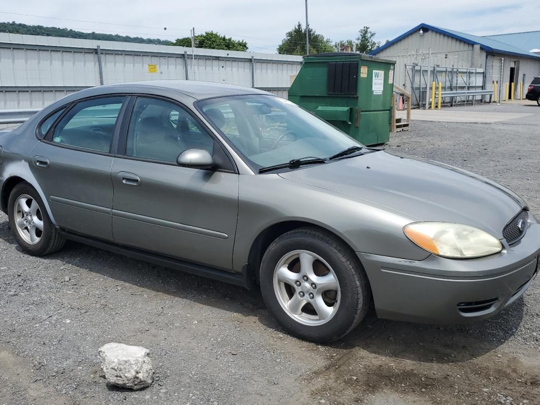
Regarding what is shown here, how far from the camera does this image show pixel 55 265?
4.87m

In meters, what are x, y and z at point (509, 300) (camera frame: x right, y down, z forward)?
(1.43, 0.58, 3.28)

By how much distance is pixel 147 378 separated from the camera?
117 inches

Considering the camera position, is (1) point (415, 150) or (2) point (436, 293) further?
(1) point (415, 150)

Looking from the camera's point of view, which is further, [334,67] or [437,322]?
[334,67]

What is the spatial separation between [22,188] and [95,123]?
1064 mm

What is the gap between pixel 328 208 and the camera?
3316mm

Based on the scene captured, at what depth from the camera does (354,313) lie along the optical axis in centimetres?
323

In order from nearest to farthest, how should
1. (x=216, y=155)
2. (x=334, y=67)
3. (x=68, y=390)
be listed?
(x=68, y=390) → (x=216, y=155) → (x=334, y=67)

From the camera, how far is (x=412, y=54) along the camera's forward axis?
35095 mm

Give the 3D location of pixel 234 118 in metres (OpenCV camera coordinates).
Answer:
(-0.26, -0.62, 4.10)

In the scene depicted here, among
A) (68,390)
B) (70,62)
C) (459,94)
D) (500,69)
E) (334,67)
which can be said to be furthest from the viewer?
(500,69)

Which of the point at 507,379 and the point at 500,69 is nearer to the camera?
the point at 507,379

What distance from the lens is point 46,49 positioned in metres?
15.9

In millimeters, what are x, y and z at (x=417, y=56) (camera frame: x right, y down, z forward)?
(9644, -9565, 36445)

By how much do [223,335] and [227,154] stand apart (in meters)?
1.21

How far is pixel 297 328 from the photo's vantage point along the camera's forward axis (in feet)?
11.4

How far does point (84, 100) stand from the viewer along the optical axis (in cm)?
475

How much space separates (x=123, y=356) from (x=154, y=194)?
4.49 ft

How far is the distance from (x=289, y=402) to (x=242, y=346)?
666 mm

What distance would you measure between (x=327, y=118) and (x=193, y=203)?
26.7 ft

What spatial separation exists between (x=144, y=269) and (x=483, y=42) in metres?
42.4

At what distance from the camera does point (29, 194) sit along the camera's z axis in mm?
4984
